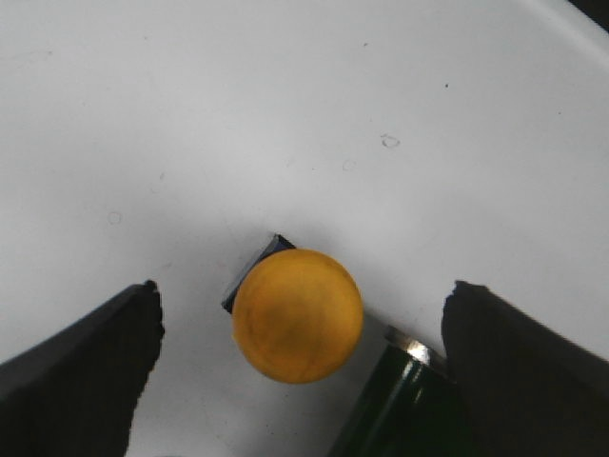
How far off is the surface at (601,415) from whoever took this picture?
about 6.5 centimetres
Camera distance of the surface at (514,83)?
about 23.8 centimetres
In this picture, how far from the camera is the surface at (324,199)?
about 21.6 centimetres
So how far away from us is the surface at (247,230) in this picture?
about 20.8 centimetres
